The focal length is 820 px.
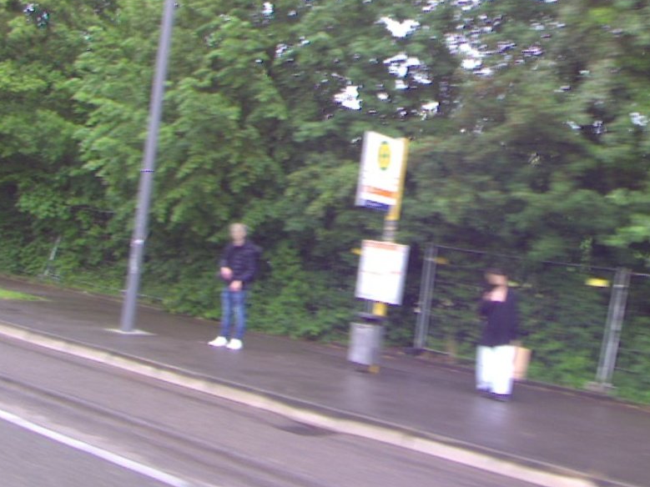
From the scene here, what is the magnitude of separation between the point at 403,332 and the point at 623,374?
4800 millimetres

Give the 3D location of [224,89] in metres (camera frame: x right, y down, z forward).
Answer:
(-1.98, -3.00, 17.44)

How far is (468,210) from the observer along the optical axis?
14.9 metres

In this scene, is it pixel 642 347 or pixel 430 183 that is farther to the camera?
pixel 430 183

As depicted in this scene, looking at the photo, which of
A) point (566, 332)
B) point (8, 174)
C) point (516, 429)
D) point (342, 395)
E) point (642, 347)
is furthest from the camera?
point (8, 174)

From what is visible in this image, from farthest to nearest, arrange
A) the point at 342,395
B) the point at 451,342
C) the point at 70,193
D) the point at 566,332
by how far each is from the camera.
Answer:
the point at 70,193
the point at 451,342
the point at 566,332
the point at 342,395

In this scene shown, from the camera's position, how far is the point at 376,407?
30.5 feet

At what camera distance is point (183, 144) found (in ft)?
54.3

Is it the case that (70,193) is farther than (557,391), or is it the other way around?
(70,193)

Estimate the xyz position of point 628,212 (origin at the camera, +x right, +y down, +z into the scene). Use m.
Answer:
(4.78, -0.48, 12.49)

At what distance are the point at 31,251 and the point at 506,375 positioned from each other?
16.0m

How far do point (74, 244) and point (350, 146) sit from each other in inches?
323

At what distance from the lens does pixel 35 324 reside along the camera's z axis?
13.7m

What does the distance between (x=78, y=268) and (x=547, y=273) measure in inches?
494

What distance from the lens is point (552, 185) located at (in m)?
13.4

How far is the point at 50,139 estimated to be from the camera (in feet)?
71.9

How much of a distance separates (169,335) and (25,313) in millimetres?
2673

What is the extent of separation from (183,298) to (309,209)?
427 cm

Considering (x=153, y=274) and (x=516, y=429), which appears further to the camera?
(x=153, y=274)

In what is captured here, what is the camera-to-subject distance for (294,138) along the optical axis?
19.6 metres

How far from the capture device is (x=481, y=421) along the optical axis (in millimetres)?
8975

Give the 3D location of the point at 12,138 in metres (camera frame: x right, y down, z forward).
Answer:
(-7.38, -2.39, 21.16)

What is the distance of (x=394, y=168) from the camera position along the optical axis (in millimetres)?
12001
